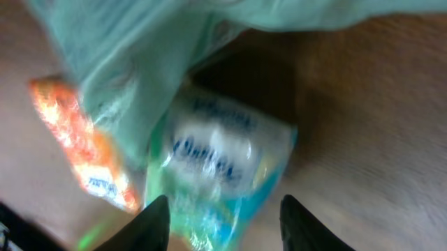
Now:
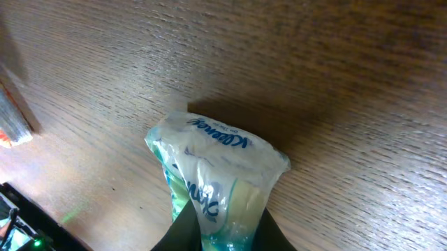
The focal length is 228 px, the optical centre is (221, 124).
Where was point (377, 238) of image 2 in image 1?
out of view
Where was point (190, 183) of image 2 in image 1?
moved
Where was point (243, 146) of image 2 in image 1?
moved
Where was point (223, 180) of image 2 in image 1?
moved
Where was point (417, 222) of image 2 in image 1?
out of view
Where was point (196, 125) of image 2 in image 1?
moved
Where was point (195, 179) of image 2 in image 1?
moved
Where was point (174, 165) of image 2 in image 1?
moved
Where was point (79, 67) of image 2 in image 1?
out of view
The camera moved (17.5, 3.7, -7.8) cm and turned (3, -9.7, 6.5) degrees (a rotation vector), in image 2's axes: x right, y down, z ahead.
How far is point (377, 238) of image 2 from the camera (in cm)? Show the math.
Same point in image 1: out of view, so can't triangulate
Estimated depth ≈ 8.2 cm
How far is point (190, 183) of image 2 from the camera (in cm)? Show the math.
Same point in image 1: it moved, so can't triangulate
Estimated depth ≈ 7.6 cm
